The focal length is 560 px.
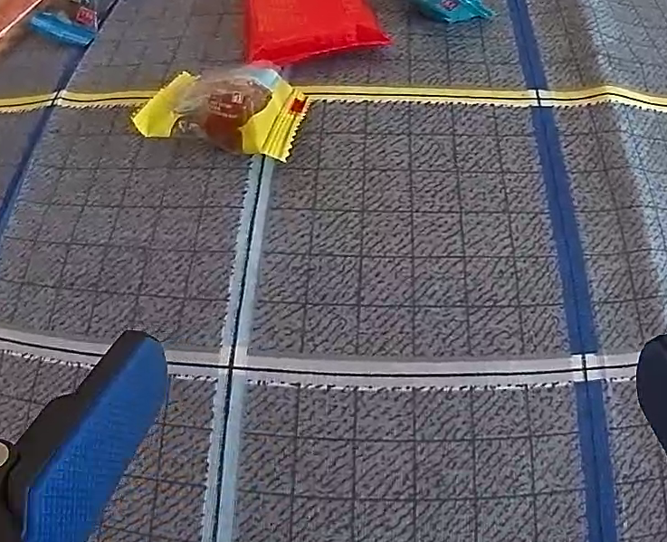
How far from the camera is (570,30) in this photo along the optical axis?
0.217 meters

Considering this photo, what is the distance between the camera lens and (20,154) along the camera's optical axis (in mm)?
211

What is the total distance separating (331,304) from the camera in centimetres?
17.3

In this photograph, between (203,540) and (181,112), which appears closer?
(203,540)

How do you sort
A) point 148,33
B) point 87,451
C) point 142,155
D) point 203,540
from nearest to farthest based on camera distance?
point 87,451, point 203,540, point 142,155, point 148,33

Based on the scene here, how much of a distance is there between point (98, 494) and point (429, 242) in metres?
0.129

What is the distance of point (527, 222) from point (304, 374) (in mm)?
89

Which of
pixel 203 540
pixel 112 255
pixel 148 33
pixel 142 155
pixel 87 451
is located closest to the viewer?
pixel 87 451

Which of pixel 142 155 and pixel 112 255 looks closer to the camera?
pixel 112 255

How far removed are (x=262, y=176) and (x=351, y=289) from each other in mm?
55

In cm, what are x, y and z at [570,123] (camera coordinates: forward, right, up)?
(19.7, 9.2, 5.6)

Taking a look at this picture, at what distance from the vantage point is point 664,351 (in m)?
0.089

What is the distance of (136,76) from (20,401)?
146 mm

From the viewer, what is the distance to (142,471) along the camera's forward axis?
5.99 inches

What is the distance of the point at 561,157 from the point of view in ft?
0.626

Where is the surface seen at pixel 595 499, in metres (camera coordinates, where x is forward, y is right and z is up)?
(0.137, 0.071, -0.069)

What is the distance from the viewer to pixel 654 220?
172 mm

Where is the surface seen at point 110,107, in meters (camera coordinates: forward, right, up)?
(0.220, -0.098, 0.066)

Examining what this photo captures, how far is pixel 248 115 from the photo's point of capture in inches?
7.27

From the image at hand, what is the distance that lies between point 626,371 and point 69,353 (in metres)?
0.177

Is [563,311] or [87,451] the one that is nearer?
[87,451]

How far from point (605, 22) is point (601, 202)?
10.5cm

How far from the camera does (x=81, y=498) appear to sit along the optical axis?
0.256 feet
